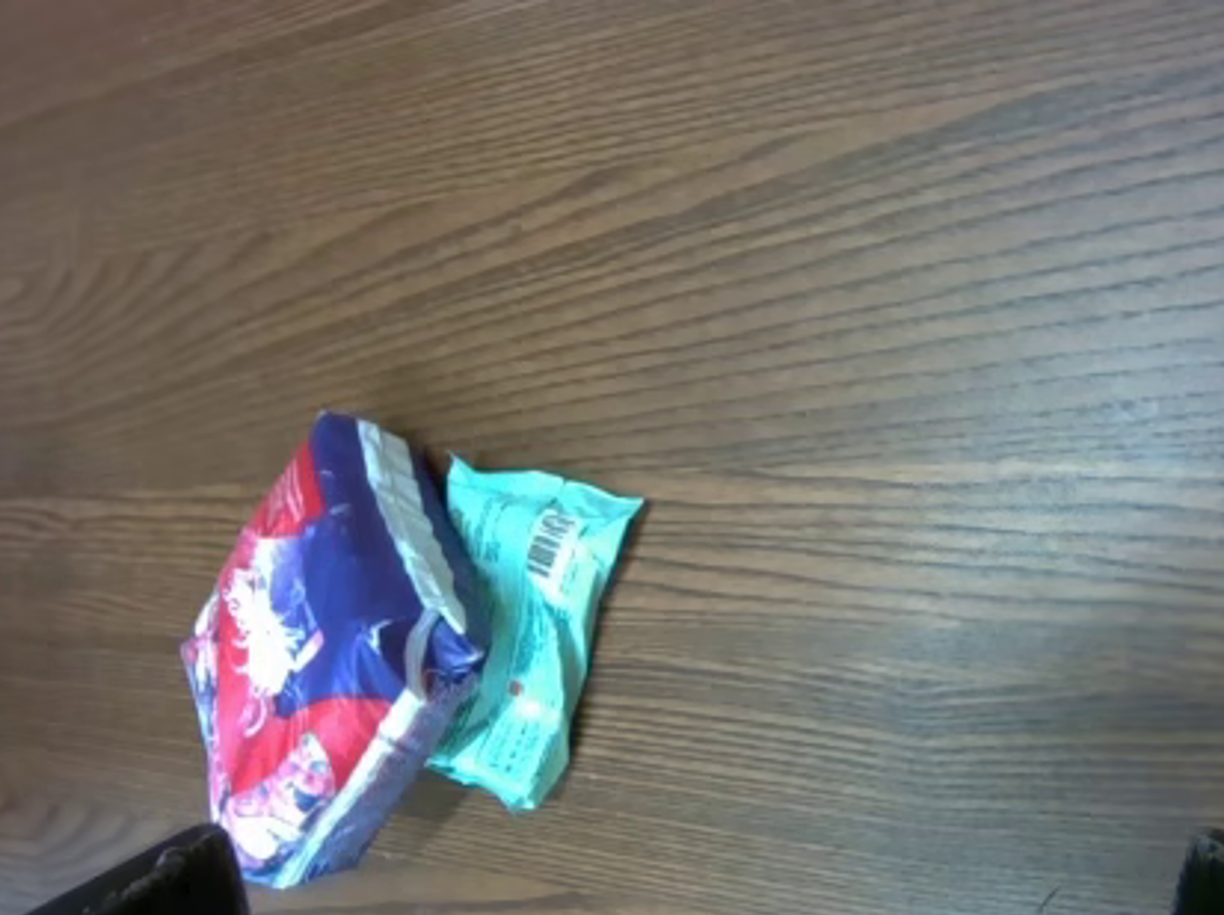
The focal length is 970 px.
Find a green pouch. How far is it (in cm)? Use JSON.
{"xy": [537, 522], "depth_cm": 36.0}
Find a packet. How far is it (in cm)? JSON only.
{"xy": [339, 635], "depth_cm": 32.2}
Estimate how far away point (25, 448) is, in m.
0.519
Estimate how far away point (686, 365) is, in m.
0.360
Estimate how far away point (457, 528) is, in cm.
37.7
